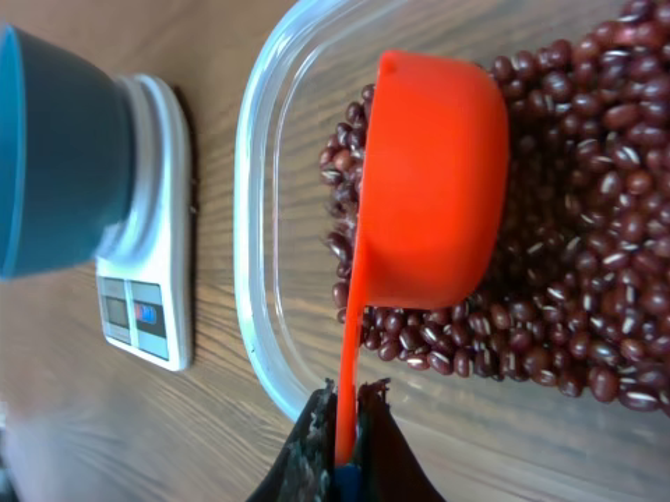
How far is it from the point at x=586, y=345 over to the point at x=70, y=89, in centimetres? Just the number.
30.0
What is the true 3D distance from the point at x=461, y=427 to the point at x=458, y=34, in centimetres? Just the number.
14.8
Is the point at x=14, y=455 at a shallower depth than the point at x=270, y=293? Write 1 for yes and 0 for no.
0
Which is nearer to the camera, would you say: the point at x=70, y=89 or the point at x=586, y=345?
point at x=586, y=345
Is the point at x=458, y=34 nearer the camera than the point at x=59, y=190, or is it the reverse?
point at x=458, y=34
